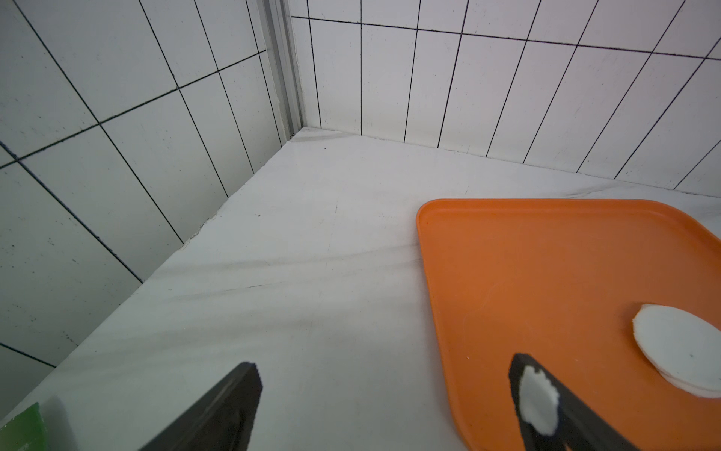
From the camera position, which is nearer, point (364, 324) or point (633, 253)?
point (364, 324)

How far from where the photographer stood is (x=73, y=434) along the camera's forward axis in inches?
6.22

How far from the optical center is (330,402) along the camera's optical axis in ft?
0.559

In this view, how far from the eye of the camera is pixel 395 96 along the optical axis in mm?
413

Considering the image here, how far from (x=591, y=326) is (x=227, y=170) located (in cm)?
47.4

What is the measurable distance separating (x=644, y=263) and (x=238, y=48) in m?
0.566

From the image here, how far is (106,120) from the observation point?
24.8cm

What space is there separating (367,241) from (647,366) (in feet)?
0.798

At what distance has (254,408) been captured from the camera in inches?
3.60

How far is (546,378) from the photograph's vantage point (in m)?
0.079

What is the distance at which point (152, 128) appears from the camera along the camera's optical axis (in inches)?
11.18

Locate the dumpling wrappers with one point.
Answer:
[679,348]

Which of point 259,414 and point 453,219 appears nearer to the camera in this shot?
point 259,414

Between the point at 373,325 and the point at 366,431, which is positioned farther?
the point at 373,325

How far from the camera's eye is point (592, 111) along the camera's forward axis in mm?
357

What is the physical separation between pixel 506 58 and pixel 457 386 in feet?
1.268

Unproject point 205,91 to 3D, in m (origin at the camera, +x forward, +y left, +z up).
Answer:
(0.336, 0.216, 0.167)

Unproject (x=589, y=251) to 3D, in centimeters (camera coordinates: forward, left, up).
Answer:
(26.9, -23.7, -2.6)
